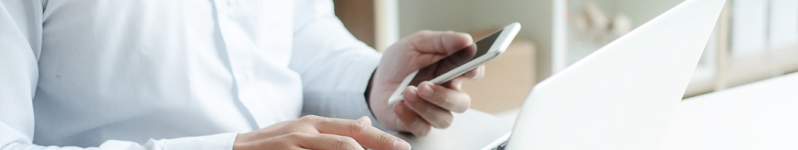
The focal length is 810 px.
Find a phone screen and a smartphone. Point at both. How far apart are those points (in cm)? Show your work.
Phone screen: pixel (455, 60), depth ≈ 74.6 cm
Smartphone: pixel (459, 60), depth ≈ 72.7 cm
Gap in the image plane ≈ 0.3 cm
Depth gap = 74.6 − 72.7 = 1.9 cm
Distance = √(gap in the image plane² + depth gap²) = √(0.3² + 1.9²) = 1.9 cm
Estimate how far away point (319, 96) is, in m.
0.91
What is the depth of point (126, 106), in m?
0.71
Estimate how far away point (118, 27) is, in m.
0.69
